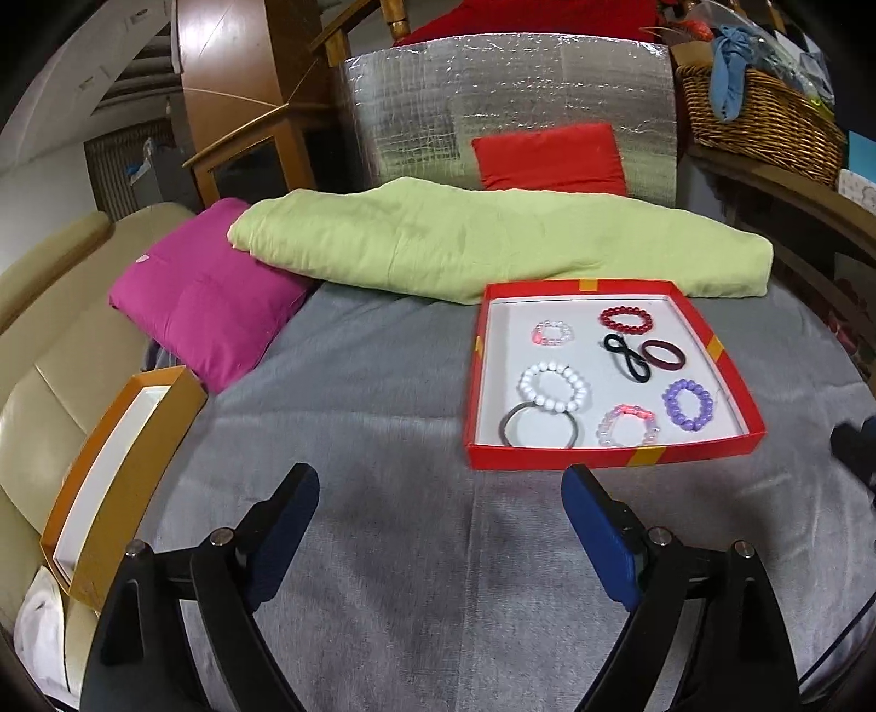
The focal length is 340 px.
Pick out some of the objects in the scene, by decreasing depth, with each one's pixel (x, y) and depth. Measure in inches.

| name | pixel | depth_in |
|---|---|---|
| magenta pillow | [216, 308] | 16.5 |
| red shallow box | [520, 325] | 15.3 |
| dark red bracelet | [605, 318] | 14.2 |
| black hair tie | [637, 366] | 11.7 |
| white bead bracelet | [525, 388] | 11.5 |
| purple bead bracelet | [669, 397] | 10.0 |

